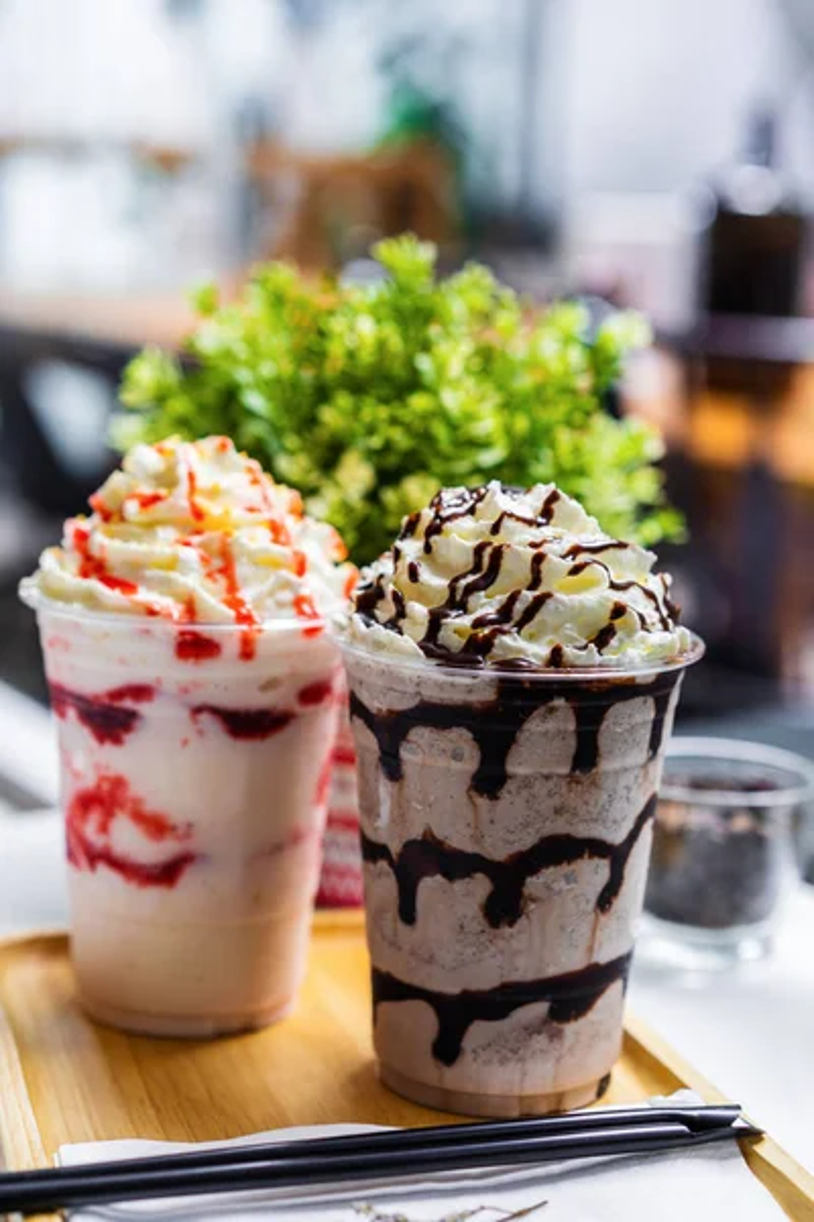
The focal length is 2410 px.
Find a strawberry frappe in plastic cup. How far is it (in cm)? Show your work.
Pixel: (194, 736)
Opposite edges: (190, 1033), (198, 442)
Size in the image = √((198 - 190)² + (1033 - 442)²) = 591 px
Actual size ≈ 16.9 cm
Depth = focal length · actual size / size in the image = 2410 · 16.9 / 591 = 68.9 cm
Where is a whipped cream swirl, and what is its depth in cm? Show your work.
Pixel: (515, 587)
Opposite edges: (365, 571), (674, 607)
Size in the image = √((674 - 365)² + (607 - 571)²) = 311 px
Actual size ≈ 8.2 cm
Depth = focal length · actual size / size in the image = 2410 · 8.2 / 311 = 63.5 cm
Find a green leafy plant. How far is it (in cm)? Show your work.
Pixel: (408, 396)
Opposite edges: (131, 363), (656, 436)
Size in the image = √((656 - 131)² + (436 - 363)²) = 530 px
Actual size ≈ 17.5 cm
Depth = focal length · actual size / size in the image = 2410 · 17.5 / 530 = 79.6 cm
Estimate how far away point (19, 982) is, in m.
0.727
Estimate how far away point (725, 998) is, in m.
0.739
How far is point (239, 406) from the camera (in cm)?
80.7
